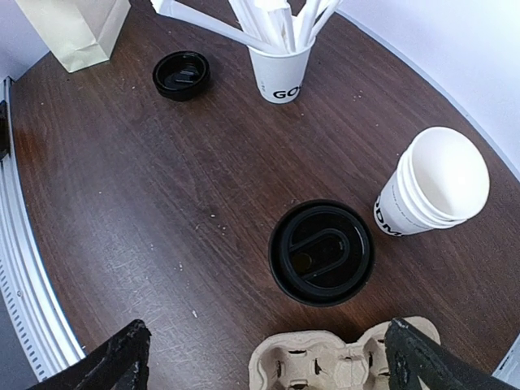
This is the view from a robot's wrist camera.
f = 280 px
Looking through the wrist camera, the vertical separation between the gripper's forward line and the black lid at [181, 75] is 9.9 centimetres up.
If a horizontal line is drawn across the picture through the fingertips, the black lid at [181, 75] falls above it.
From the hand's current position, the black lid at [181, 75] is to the left.
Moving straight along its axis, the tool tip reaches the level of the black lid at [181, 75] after 37.8 centimetres.
